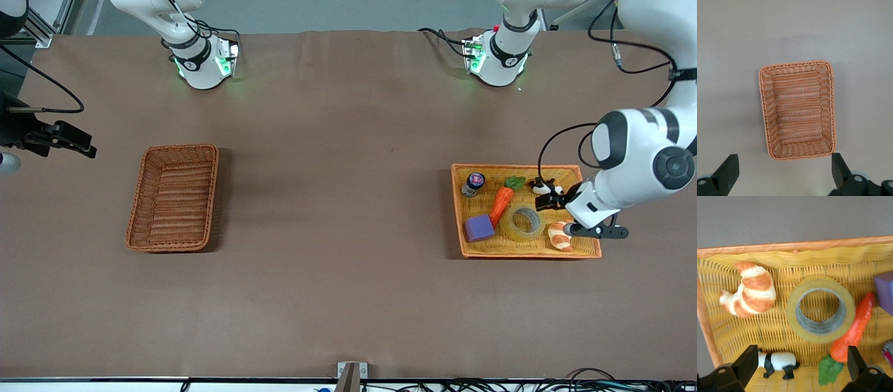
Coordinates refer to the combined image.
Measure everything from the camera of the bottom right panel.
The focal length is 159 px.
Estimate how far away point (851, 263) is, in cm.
28.4
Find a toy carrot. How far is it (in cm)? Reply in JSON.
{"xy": [855, 329], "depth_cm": 28.4}
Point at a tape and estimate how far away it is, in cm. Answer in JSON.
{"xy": [820, 308], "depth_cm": 30.9}
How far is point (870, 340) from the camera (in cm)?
32.2
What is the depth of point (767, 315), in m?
0.310
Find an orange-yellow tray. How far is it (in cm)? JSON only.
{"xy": [803, 247], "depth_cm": 22.1}
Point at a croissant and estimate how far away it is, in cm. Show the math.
Pixel: (751, 295)
Edge pixels: (738, 316), (762, 267)
Size in pixels = √((762 - 738)² + (316 - 267)²) = 55 px
Physical size ≈ 9.3 cm
Distance = focal length × physical size / size in pixels = 159 × 9.3 / 55 = 26.9 cm
